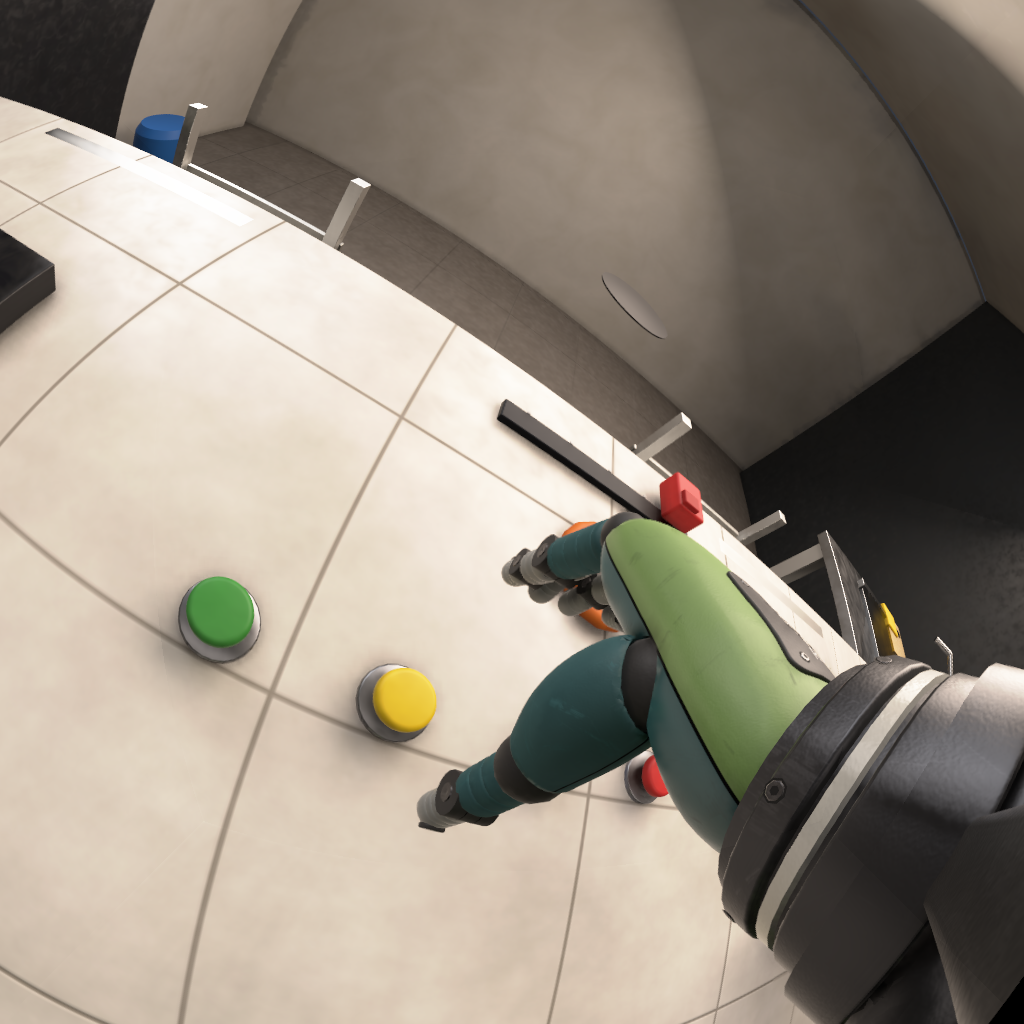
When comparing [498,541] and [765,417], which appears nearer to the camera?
[498,541]

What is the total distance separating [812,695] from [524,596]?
0.312m

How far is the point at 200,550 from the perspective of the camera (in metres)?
0.234

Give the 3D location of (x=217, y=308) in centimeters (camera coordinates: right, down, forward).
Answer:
(-25.6, -17.7, 31.3)

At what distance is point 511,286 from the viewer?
2665mm

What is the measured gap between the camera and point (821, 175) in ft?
5.825

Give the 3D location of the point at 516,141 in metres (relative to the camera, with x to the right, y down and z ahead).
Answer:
(0.027, -2.189, 2.082)

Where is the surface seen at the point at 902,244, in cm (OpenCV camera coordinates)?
(260.6, -178.5, 187.4)

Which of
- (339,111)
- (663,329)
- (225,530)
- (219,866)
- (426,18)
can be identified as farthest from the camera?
(339,111)

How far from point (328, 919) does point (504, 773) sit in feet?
0.653

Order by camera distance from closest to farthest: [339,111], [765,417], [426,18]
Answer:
[426,18] → [339,111] → [765,417]

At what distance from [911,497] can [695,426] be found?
5.821 feet

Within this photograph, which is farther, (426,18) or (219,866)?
(426,18)

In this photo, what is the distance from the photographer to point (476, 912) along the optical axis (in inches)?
8.53

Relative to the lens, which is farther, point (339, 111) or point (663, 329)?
point (339, 111)

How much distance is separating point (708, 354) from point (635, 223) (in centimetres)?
108.7

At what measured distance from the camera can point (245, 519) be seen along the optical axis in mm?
262

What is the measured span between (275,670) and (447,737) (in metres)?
0.119

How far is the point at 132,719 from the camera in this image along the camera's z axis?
0.545 ft

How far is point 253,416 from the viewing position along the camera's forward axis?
296 millimetres

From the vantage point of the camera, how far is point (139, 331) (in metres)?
0.257

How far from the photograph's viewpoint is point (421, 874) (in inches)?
8.46

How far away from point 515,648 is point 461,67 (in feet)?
9.913
